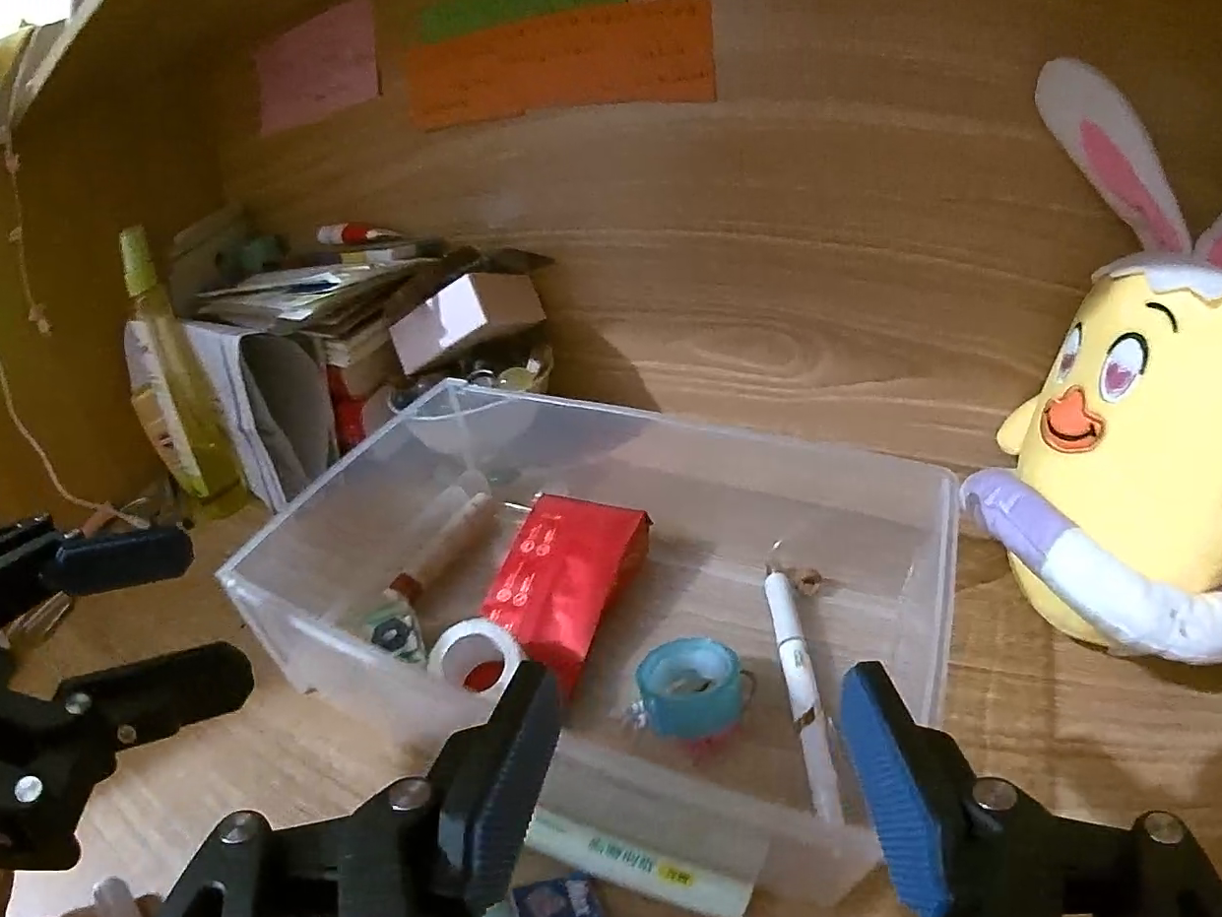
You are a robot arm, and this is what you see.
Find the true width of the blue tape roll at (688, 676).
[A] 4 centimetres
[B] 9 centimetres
[A]

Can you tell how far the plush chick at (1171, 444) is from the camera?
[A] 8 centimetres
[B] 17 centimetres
[B]

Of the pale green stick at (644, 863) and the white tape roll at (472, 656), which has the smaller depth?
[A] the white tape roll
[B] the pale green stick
[B]

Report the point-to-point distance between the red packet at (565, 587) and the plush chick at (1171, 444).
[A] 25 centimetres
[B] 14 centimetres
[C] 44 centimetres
[A]

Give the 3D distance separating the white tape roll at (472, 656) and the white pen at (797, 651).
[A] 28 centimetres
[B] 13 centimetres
[B]

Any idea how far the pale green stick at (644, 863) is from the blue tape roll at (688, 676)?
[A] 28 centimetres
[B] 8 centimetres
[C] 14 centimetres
[B]

